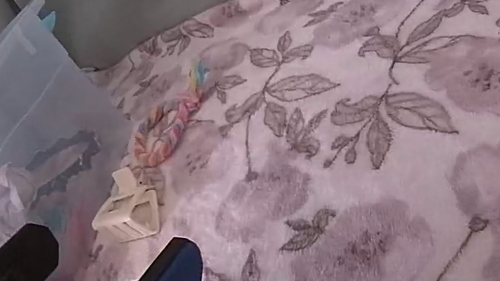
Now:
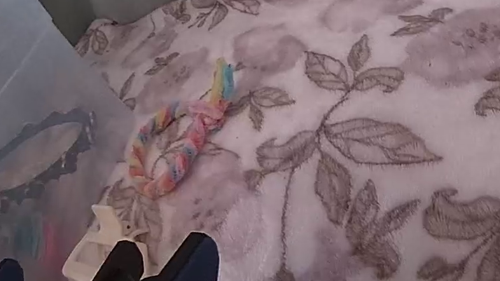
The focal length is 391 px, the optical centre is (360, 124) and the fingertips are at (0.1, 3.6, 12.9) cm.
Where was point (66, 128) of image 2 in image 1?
[73, 150]
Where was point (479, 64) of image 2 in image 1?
[360, 29]
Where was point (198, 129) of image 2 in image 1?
[183, 111]
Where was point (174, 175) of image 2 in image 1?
[170, 143]
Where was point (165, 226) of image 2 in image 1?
[167, 178]
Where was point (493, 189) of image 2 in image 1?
[372, 91]
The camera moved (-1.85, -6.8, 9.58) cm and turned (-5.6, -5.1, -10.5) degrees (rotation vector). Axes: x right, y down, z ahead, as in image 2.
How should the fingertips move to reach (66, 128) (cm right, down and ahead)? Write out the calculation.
Same point in image 1: (73, 150)
Lens distortion: too large to triangulate
Estimated depth ≈ 20.1 cm
Right of the camera ≈ -19.1 cm
Down from the camera ≈ 0.2 cm
From the fingertips = (right, down, depth) − fingertips = (-19.1, 0.2, 20.1) − (0.1, 3.6, 12.9) = (-19.2, -3.4, 7.2) cm
Between the fingers? no
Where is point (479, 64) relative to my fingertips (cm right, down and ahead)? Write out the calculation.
Same point in image 1: (360, 29)
Lens distortion: small
Corrected for the turn = (360, 29) rotated by (5.6, 5.1, 10.5) degrees = (417, -8)
Parallax in y = -8 − 64 = -72 px
Pixels from centre = -8 − 124 = -132 px
Depth = (focal length × move down − pixels from centre × move ahead) / parallax = (391 × (-6.8) − (-132) × 9.58) / (-72) = (-2658.8 − (-1264.56)) / (-72) = -1394.24 / (-72) = 19.4 cm
Right of the camera ≈ 6.2 cm
Down from the camera ≈ -3.1 cm
From the fingertips = (right, down, depth) − fingertips = (6.2, -3.1, 19.4) − (0.1, 3.6, 12.9) = (6.1, -6.7, 6.5) cm
Between the fingers? no
